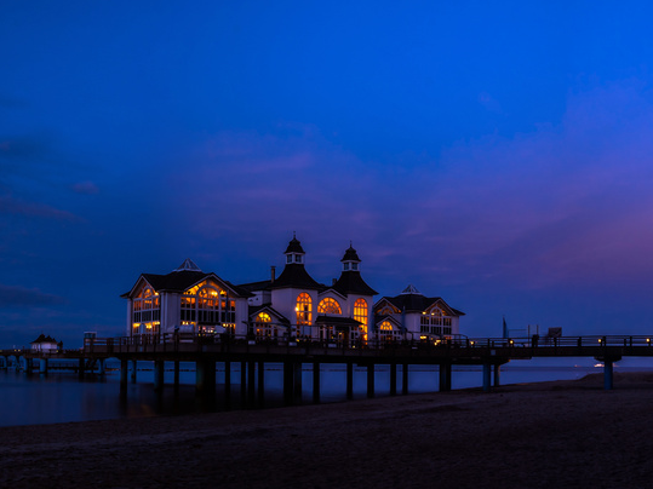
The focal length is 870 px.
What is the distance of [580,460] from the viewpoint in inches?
618

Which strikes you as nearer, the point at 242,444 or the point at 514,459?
the point at 514,459

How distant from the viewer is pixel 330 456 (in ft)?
58.5

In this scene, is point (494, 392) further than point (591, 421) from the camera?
Yes

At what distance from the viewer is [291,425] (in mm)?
25182

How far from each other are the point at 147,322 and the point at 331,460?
4123cm

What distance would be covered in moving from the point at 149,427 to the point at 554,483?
16293 millimetres

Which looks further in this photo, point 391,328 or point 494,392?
point 391,328

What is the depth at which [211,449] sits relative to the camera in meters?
19.6

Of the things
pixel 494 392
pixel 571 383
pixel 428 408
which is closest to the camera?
pixel 428 408

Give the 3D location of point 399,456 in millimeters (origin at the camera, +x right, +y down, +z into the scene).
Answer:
(1470, 4236, 17519)

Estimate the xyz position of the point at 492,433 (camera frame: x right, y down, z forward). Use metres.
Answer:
(3.93, 4.51, 20.49)

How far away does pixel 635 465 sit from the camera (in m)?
14.8

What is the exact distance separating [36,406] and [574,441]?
32.3 meters

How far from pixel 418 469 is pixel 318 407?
20.5 metres

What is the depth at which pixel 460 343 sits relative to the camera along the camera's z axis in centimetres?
5249

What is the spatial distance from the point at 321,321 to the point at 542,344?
18.9 metres

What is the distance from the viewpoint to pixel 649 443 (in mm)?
17122

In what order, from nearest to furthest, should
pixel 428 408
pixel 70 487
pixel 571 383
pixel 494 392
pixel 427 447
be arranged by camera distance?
1. pixel 70 487
2. pixel 427 447
3. pixel 428 408
4. pixel 494 392
5. pixel 571 383

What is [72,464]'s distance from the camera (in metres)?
18.0

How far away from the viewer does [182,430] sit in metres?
25.2

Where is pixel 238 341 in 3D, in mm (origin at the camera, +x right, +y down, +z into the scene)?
(-4198, 4801, 44505)

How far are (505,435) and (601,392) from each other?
18207 millimetres
